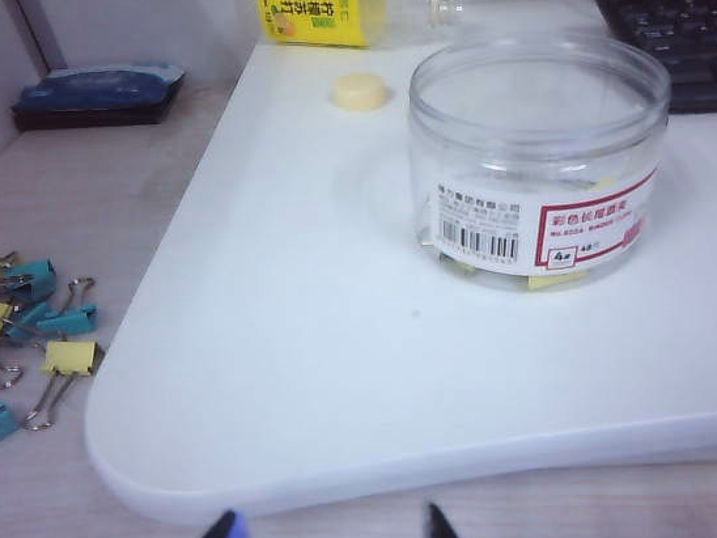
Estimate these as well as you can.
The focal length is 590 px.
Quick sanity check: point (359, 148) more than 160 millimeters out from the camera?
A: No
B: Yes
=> B
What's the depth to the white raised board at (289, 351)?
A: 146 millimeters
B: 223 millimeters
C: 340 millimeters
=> B
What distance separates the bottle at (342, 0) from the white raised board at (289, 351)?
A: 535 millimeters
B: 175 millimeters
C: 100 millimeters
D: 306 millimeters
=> D
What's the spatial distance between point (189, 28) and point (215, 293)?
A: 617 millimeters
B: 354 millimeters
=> B
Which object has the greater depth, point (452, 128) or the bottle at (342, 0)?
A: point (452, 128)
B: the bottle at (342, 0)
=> B
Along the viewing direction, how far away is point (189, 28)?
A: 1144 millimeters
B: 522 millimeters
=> B
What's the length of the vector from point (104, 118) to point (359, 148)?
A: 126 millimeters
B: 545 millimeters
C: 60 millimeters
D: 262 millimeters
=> D
